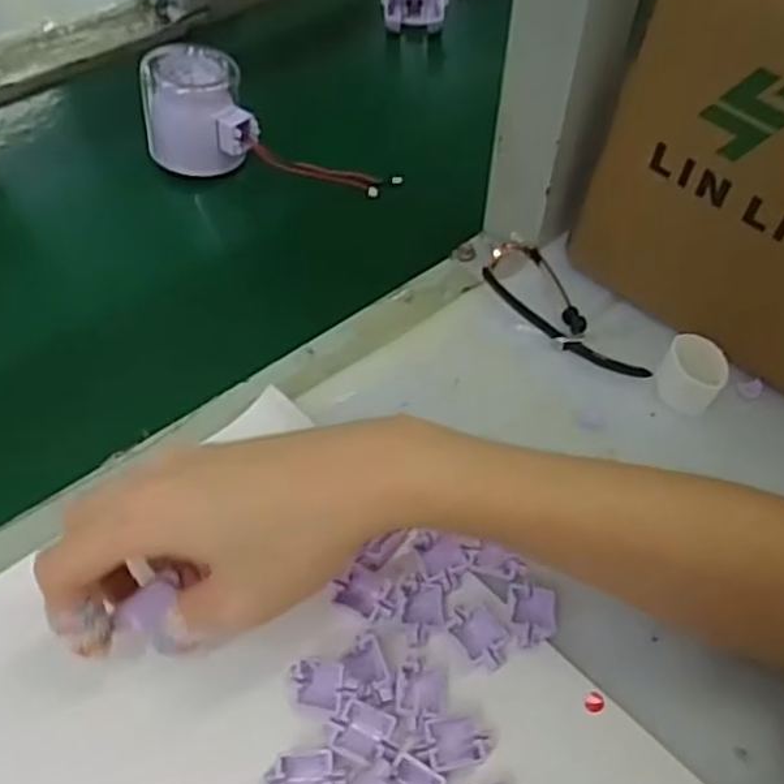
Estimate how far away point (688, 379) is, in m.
0.353
